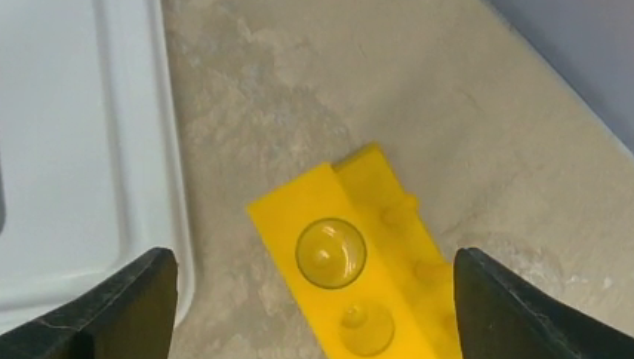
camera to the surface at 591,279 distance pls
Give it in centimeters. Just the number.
35.0
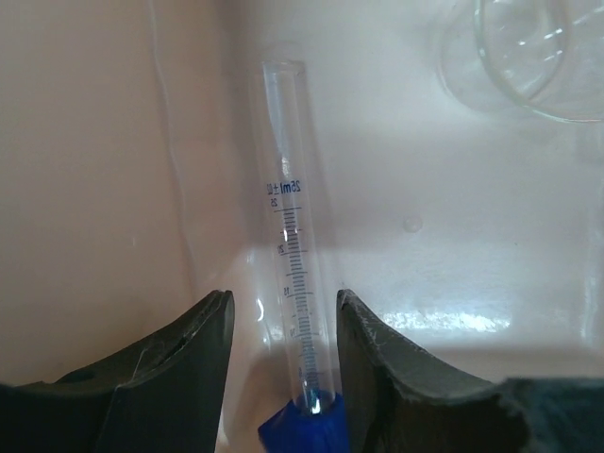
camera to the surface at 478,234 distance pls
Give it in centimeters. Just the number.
17.6
